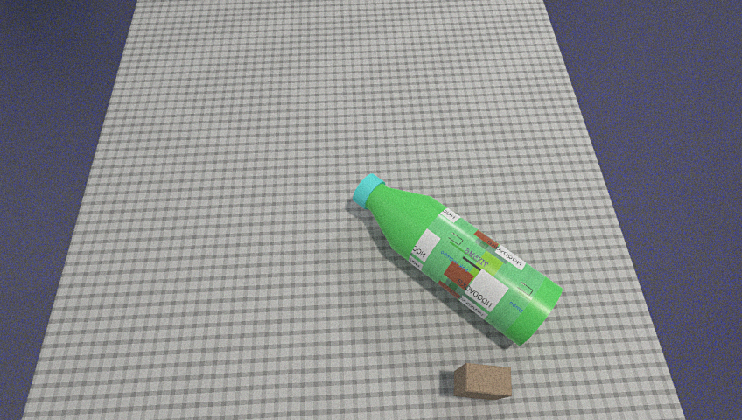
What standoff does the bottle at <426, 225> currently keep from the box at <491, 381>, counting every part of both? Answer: 1in
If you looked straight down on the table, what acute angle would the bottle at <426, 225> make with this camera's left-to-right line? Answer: 40°
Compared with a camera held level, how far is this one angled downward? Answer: 63°
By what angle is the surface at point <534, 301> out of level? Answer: 9°
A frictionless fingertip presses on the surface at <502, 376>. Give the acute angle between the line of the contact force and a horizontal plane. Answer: 90°
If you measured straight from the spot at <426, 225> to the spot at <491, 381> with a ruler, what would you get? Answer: 5in
